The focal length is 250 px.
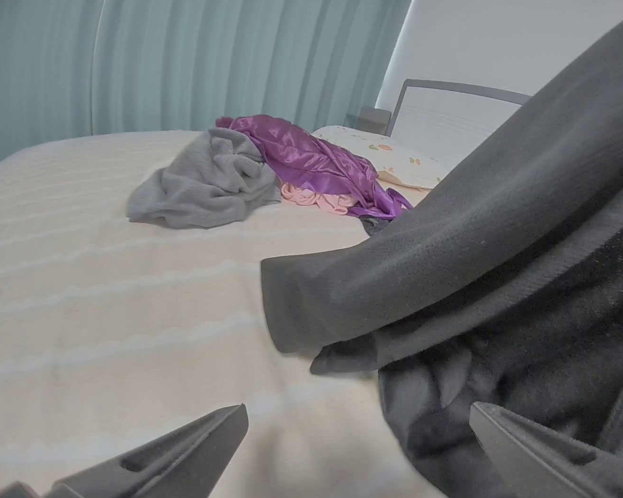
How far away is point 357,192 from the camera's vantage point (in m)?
0.45

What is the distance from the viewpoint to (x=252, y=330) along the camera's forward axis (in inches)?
7.93

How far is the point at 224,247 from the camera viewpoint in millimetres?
299

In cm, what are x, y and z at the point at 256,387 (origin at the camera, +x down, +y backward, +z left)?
(9.6, -15.8, 4.3)

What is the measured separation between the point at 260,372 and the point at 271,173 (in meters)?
0.34

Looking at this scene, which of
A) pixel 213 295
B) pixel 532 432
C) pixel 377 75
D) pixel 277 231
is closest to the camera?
pixel 532 432

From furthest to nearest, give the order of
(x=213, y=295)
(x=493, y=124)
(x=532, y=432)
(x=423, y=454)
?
(x=493, y=124)
(x=213, y=295)
(x=423, y=454)
(x=532, y=432)

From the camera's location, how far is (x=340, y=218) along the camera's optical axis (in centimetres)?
43.9

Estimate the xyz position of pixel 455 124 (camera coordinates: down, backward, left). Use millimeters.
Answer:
(-546, -869, -566)

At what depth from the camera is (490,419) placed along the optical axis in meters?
0.06

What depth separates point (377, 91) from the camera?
1489 millimetres

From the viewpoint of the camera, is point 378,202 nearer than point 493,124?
Yes

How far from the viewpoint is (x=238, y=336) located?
195mm

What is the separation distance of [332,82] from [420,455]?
5.782 ft

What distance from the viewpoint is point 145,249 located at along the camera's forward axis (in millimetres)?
272

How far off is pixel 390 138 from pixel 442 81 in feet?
1.35

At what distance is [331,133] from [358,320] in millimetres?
1111

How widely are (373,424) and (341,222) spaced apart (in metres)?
0.33

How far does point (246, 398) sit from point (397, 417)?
0.11 m

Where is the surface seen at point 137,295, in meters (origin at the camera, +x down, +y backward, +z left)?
(0.038, -0.212, 0.167)

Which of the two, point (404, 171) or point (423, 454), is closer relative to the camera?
point (423, 454)

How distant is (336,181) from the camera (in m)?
0.46

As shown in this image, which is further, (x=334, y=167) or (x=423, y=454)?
(x=334, y=167)
